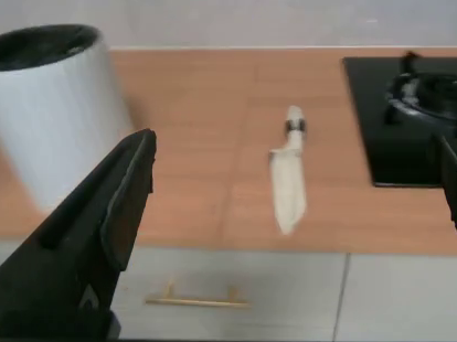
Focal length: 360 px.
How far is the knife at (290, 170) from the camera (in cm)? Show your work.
Real size ≈ 4.5 cm
Edges: (270, 170), (303, 170)
Size in the image = 303 − 270 = 33 px
Distance from the camera = focal length × real size / size in the image = 360 × 4.5 / 33 = 49.1 cm
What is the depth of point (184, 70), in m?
0.80
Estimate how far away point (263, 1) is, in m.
0.85
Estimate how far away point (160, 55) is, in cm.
88.1
